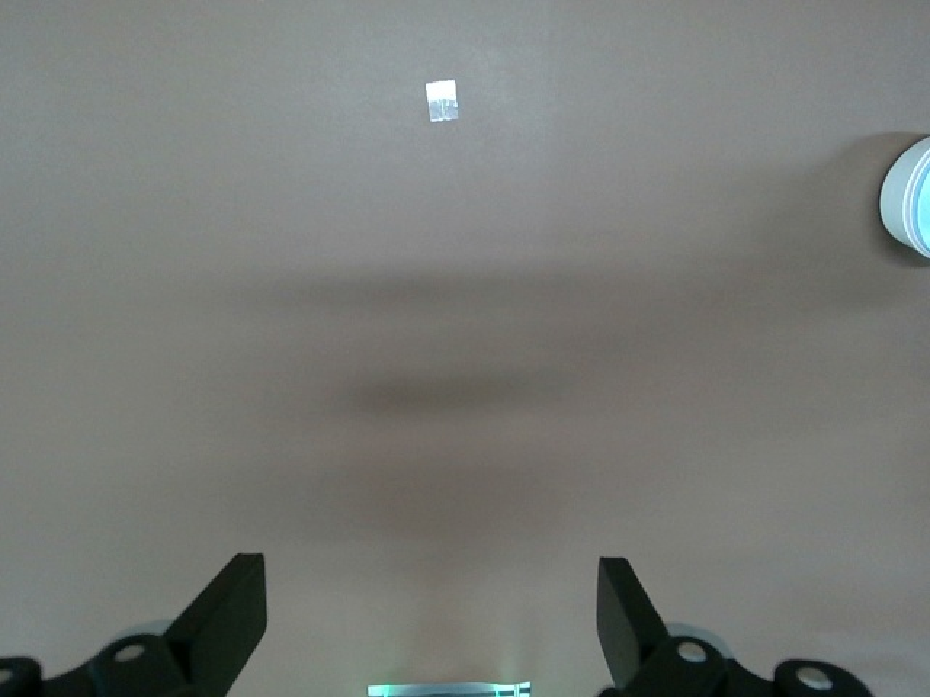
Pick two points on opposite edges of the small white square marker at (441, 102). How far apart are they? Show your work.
Actual size ~ 3.1 cm
Edges: (439, 82), (444, 121)
Size in pixels = sqrt((444 - 439)**2 + (121 - 82)**2) = 39 px
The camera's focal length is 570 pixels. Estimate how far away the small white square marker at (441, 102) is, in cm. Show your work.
Depth = focal length * actual size / size in pixels = 570 * 3.1 / 39 = 45.3 cm
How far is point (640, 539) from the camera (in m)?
0.623
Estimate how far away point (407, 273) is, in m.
0.520
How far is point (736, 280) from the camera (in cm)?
53.3
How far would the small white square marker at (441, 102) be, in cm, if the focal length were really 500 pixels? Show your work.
Depth = focal length * actual size / size in pixels = 500 * 3.1 / 39 = 39.7 cm
